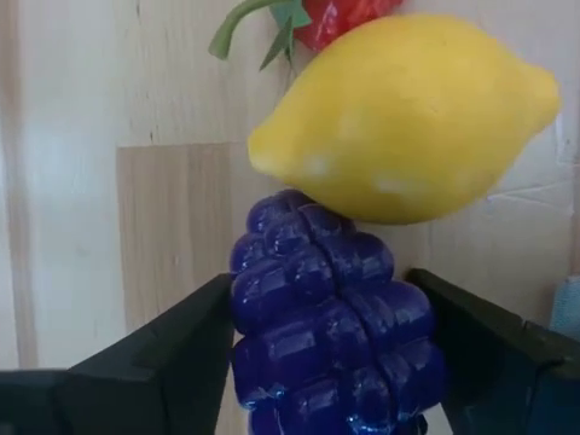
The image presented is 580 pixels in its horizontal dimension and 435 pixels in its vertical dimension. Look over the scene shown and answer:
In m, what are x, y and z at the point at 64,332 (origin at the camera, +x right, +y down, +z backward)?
(-0.073, 0.037, -0.125)

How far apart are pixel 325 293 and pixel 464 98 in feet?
0.136

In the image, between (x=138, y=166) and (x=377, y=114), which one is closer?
(x=377, y=114)

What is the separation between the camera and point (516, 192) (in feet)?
0.314

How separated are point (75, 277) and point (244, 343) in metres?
0.076

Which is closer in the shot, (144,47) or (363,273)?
(363,273)

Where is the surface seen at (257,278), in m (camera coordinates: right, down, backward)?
(-0.006, 0.012, -0.075)

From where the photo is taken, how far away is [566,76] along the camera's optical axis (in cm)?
9.1

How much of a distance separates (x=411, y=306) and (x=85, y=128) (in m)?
0.103

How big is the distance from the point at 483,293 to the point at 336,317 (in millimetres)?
51

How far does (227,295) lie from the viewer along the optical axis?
0.090m

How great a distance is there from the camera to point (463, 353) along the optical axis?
0.078 metres

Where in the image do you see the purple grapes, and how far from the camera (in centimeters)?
[328, 320], 6.9 centimeters

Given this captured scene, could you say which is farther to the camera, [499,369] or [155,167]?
[155,167]

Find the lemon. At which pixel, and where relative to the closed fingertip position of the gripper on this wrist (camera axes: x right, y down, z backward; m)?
(405, 115), offset (0.010, -0.036, 0.043)

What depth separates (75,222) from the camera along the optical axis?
11.9 cm

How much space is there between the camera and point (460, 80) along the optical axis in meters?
0.065

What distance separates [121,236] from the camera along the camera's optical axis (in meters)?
0.117

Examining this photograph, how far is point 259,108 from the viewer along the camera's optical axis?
0.105 meters
